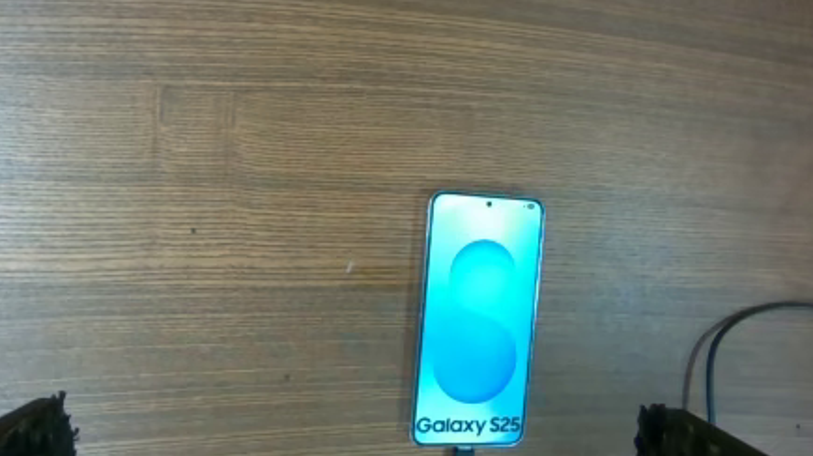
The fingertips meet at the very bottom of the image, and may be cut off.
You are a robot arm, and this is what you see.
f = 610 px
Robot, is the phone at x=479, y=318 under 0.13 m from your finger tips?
no
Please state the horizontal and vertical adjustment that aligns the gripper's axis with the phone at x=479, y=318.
right: 0.065 m, down: 0.131 m
